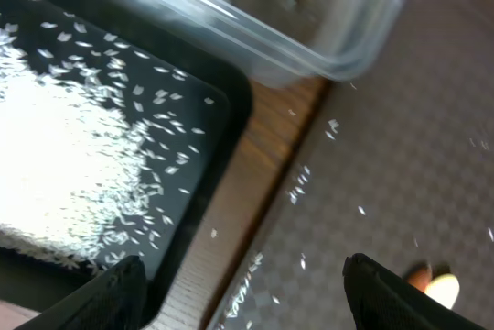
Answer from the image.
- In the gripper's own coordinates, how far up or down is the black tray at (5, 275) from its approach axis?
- 0.075 m down
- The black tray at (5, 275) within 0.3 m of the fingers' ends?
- Yes
